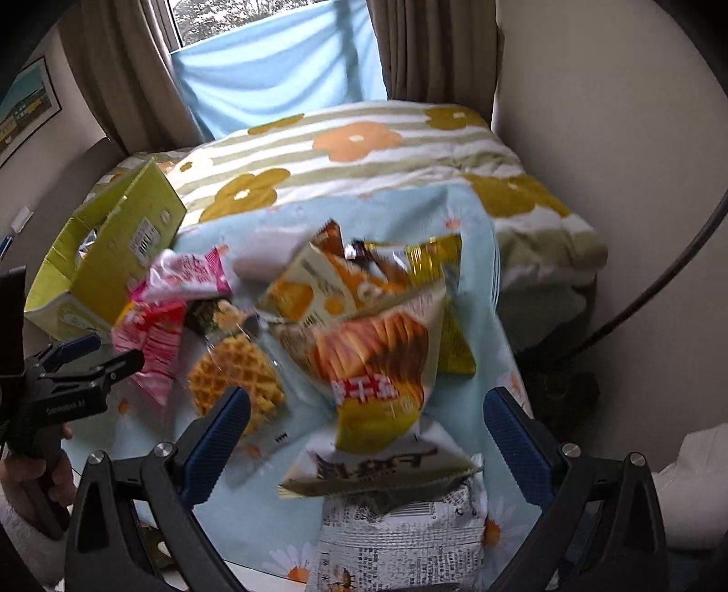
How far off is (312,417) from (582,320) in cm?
70.8

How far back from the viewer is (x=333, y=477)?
12.0cm

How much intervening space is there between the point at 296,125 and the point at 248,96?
0.564 m

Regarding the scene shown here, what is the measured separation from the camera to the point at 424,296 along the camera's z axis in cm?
15.9

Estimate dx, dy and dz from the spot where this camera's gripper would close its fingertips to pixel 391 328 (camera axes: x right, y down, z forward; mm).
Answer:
(12, -28, 9)

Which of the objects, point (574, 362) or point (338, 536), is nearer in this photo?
point (338, 536)

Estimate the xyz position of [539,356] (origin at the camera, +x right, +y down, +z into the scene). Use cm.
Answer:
(43.7, 11.5, 59.3)

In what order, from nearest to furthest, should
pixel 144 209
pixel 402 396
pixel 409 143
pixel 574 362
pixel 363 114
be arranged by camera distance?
pixel 402 396
pixel 144 209
pixel 574 362
pixel 409 143
pixel 363 114

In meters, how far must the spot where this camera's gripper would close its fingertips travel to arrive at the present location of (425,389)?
0.029

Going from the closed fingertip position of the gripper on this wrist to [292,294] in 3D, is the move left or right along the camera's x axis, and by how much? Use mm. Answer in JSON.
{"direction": "left", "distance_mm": 55}

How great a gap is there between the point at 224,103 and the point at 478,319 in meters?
1.659

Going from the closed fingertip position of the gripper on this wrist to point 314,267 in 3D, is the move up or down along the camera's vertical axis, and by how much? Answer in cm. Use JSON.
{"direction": "up", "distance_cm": 6.9}

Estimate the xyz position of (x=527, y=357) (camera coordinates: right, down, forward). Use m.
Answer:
(0.406, 0.116, 0.607)

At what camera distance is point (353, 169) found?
0.700m

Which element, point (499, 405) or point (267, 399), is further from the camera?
point (267, 399)

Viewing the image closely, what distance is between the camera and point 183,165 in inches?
35.40

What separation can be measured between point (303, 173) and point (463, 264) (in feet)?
2.095

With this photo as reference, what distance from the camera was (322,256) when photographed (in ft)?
0.663

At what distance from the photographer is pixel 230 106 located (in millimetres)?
1092

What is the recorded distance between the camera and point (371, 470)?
4.64 inches

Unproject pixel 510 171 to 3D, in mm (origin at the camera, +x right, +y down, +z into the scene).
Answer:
(382, -366, 596)

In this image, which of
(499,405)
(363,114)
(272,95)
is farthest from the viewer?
(272,95)

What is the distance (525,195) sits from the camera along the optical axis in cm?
47.0

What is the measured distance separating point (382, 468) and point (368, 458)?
1.2cm

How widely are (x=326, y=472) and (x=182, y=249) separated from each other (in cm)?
37.2

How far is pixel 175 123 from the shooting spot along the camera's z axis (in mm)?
1029

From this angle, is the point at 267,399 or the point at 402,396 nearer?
the point at 402,396
